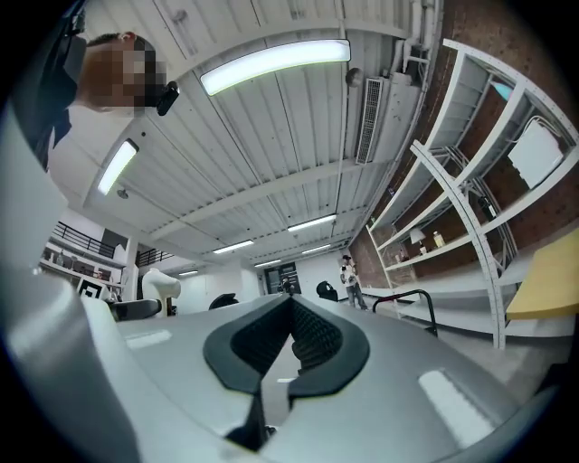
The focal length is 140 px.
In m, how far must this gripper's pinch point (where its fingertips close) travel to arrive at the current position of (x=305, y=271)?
5.95

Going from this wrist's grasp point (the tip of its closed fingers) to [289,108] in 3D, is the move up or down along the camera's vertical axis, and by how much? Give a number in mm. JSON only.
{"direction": "up", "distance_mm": 1392}

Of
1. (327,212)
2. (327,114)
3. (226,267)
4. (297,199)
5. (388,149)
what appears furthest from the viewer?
(226,267)

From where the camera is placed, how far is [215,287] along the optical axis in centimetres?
449.9

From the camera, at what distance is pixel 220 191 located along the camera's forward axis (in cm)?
211.4

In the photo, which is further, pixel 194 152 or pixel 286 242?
pixel 286 242

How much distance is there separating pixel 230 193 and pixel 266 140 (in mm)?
1154

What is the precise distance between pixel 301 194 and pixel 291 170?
0.71 m

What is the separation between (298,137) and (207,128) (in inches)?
44.07

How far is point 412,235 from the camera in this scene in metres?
1.50

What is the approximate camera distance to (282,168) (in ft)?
6.73

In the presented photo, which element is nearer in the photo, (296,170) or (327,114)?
(327,114)

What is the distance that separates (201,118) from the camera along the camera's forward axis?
1069 mm

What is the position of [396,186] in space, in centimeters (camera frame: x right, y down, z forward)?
(193.3, -75.7, 214.7)

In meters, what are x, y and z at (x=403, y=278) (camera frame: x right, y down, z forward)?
(2.421, 1.123, 2.408)

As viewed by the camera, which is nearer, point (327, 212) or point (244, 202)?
point (244, 202)

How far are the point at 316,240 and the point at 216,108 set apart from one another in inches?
199.30

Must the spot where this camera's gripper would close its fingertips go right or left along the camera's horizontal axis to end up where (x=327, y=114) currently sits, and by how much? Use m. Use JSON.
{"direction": "right", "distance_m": 0.430}

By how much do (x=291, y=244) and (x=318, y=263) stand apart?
5.416 feet

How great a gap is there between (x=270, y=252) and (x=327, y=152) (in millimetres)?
4514

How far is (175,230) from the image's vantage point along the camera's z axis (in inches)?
98.46

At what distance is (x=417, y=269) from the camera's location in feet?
6.65

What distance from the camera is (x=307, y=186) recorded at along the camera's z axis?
100.55 inches

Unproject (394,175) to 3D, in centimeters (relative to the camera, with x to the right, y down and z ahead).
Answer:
(188.0, -95.1, 210.3)

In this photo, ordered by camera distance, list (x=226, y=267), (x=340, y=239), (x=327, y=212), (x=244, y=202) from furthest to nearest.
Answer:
(x=340, y=239)
(x=226, y=267)
(x=327, y=212)
(x=244, y=202)

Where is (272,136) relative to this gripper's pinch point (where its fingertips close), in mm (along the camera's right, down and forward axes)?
(-256, -1203, 1419)

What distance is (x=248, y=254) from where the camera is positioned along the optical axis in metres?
5.17
